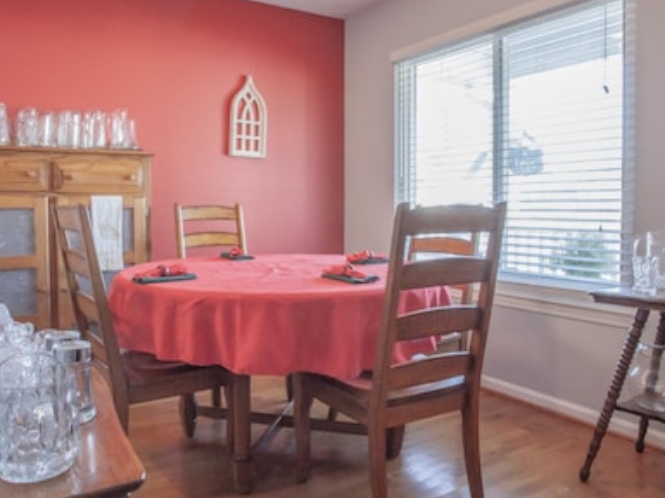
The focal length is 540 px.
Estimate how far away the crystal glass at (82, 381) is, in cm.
76.0
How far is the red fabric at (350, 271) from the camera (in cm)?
199.9
